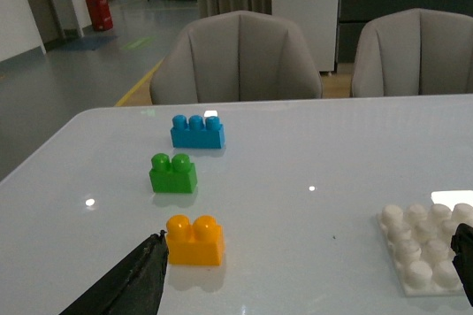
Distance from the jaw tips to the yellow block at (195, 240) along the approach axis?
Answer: 0.227 m ahead.
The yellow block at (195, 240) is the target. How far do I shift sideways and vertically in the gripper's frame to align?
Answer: You'd move 0.093 m to the left and 0.222 m down.
